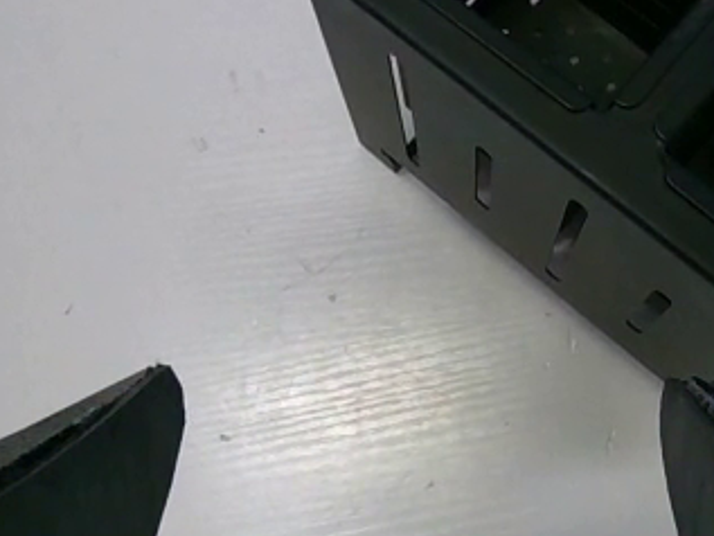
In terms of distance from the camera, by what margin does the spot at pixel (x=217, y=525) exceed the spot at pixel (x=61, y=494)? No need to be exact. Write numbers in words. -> twenty-two centimetres
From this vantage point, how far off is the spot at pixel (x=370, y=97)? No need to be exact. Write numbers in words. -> twenty-eight centimetres
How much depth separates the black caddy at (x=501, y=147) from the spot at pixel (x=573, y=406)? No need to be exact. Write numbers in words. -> nine centimetres
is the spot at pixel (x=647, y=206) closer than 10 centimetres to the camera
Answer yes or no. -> no
